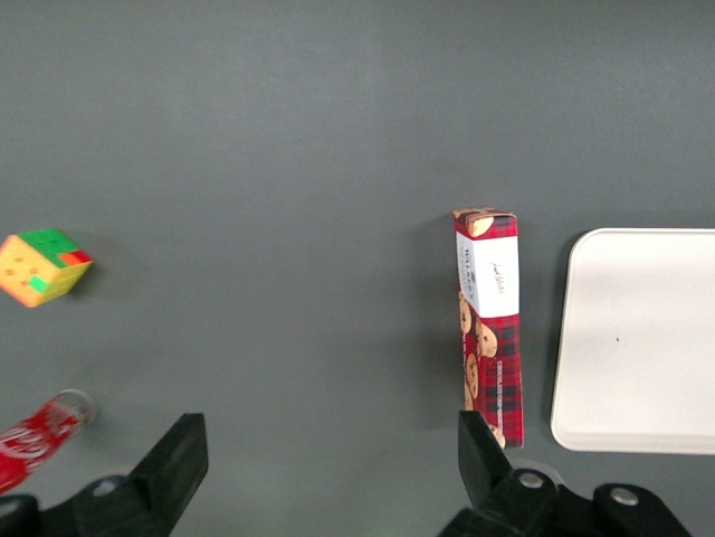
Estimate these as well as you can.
The horizontal direction the cube at x=43, y=263 must move in the image to reach the red cookie box at x=487, y=246 is right.
Gripper direction (vertical, image) to get away from the red cookie box at x=487, y=246: down.
